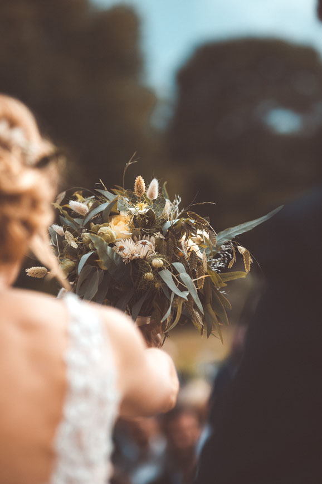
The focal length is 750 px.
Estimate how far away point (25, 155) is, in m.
0.952
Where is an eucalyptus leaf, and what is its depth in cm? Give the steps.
Pixel: (242, 228)
Endpoints: (216, 241), (282, 207)
Size in pixels = sqrt((282 - 216)^2 + (241 - 207)^2) = 74 px
Actual size ≈ 12.4 cm
Depth = focal length * actual size / size in pixels = 750 * 12.4 / 74 = 125.7 cm
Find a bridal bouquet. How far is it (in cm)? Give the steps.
Pixel: (147, 254)
Endpoints: (54, 225), (243, 276)
Size in pixels = sqrt((243 - 54)^2 + (276 - 225)^2) = 196 px
Actual size ≈ 32.0 cm
Depth = focal length * actual size / size in pixels = 750 * 32.0 / 196 = 122.4 cm
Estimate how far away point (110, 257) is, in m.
1.192
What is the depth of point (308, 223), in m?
0.955
